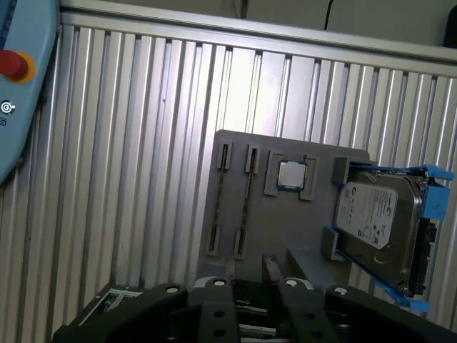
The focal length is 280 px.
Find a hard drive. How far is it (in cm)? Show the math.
Pixel: (375, 219)
Edge pixels: (380, 279), (391, 173)
Span in pixels = sqrt((391 - 380)**2 + (279 - 173)**2) = 107 px
Actual span ~ 9.9 cm
Depth = focal length * actual span / span in pixels = 280 * 9.9 / 107 = 25.9 cm
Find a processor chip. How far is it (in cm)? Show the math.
Pixel: (292, 175)
Edge pixels: (289, 189), (293, 162)
Span in pixels = sqrt((293 - 289)**2 + (189 - 162)**2) = 27 px
Actual span ~ 3.4 cm
Depth = focal length * actual span / span in pixels = 280 * 3.4 / 27 = 35.3 cm
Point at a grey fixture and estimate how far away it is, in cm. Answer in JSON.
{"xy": [235, 143], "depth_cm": 36.4}
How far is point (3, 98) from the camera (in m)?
0.335
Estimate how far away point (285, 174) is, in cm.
35.8
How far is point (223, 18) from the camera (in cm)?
36.1
